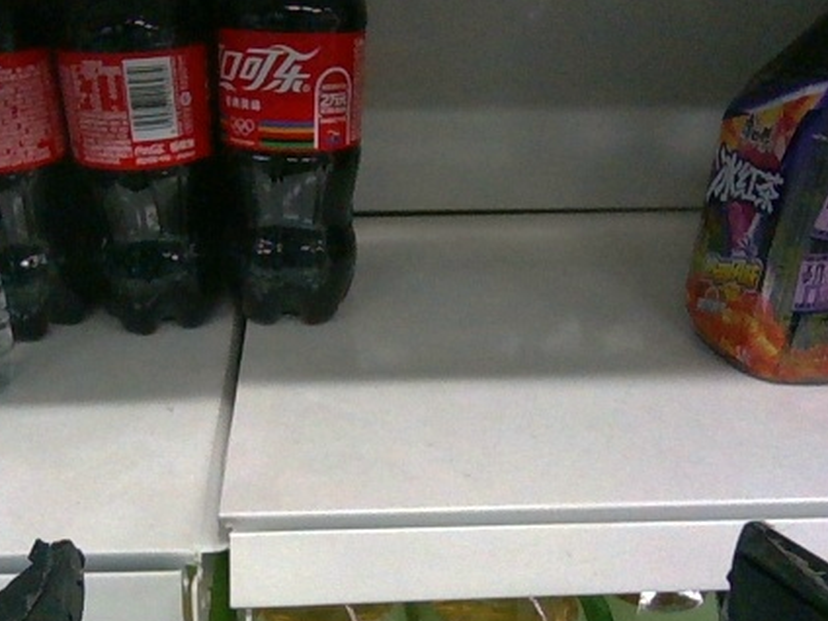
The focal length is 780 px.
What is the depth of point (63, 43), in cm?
38.7
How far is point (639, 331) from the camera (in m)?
0.454
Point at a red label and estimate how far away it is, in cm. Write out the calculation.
Pixel: (289, 86)
Edges: (218, 90), (361, 92)
Size in the image = √((361 − 218)² + (92 − 90)²) = 143 px
Real size ≈ 7.5 cm
Depth = focal length × real size ÷ size in the image = 780 × 7.5 ÷ 143 = 40.9 cm
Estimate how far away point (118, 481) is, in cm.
34.7
